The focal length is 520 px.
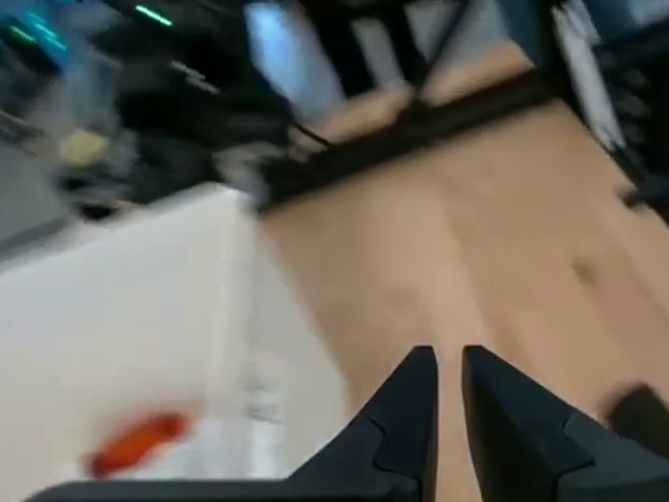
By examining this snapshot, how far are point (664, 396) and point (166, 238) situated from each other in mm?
365

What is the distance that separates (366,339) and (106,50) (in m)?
0.324

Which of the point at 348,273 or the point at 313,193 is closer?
the point at 348,273

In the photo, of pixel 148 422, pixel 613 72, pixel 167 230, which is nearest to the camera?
pixel 167 230

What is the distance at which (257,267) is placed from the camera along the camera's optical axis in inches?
12.71

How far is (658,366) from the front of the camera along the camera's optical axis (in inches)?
14.18

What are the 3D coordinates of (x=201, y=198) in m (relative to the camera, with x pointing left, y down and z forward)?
(0.084, -0.034, 0.347)

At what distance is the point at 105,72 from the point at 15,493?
0.383 meters

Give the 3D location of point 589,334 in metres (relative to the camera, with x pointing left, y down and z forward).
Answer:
(-0.210, 0.068, 0.403)

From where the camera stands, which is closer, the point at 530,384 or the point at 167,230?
the point at 530,384

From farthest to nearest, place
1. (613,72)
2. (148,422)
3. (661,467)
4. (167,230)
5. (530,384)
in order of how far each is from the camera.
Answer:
(613,72)
(148,422)
(167,230)
(530,384)
(661,467)

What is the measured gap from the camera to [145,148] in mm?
424

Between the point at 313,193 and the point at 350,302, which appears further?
the point at 313,193

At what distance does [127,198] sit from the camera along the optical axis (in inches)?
16.96

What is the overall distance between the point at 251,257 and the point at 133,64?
20.5 centimetres

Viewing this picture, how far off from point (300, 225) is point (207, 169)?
246 millimetres

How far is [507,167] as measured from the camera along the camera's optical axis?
0.578 m

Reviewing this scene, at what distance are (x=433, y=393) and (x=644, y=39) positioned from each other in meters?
0.694

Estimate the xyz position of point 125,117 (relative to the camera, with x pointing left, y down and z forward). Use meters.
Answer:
(0.155, -0.100, 0.414)

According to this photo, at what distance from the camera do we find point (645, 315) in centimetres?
39.2

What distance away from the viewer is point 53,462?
0.496 meters

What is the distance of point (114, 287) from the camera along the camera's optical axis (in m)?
0.377

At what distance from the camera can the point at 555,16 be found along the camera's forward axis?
542 mm
